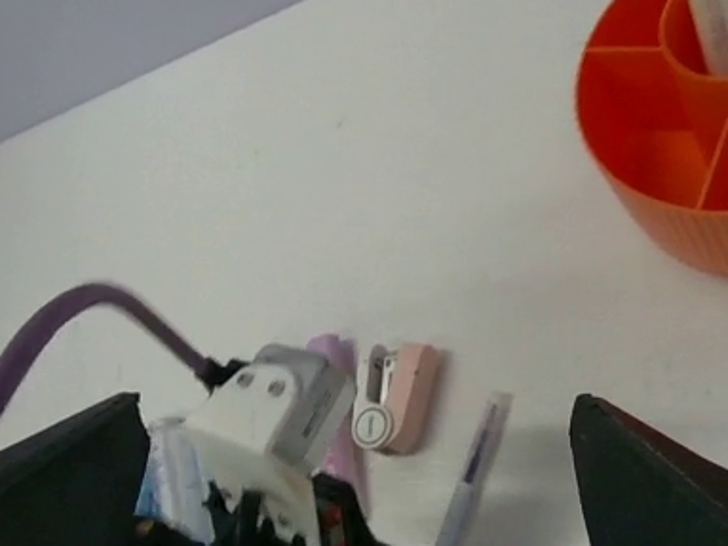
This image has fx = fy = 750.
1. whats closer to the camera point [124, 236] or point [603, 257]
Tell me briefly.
Point [603, 257] is closer to the camera.
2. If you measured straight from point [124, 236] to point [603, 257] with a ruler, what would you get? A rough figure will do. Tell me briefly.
43 centimetres
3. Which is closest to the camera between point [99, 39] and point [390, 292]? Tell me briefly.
Point [390, 292] is the nearer one.
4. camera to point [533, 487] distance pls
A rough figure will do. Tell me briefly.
37 centimetres.
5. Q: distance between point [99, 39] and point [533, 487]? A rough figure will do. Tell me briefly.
Straight line: 58 centimetres.
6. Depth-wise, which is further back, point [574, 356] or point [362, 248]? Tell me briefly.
Point [362, 248].
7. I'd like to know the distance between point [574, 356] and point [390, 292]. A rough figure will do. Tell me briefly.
It comes to 13 centimetres.
